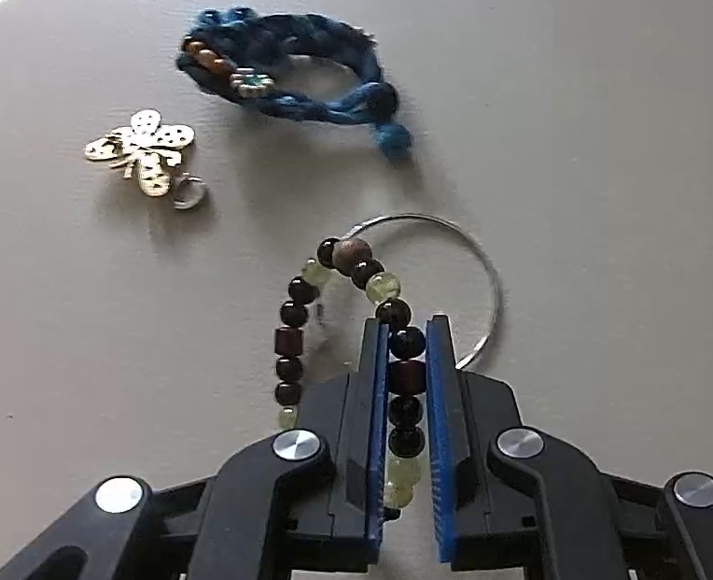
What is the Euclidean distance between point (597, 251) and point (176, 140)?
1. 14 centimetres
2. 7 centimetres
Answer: 1.
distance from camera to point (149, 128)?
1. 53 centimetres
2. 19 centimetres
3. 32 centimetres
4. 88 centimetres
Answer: 2.
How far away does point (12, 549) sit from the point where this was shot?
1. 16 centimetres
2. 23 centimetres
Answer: 1.
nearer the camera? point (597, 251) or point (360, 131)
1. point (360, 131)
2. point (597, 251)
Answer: 2.
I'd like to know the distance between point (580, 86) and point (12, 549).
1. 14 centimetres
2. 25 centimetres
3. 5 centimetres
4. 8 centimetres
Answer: 2.
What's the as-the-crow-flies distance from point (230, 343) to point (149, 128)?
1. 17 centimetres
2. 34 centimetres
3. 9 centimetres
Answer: 3.
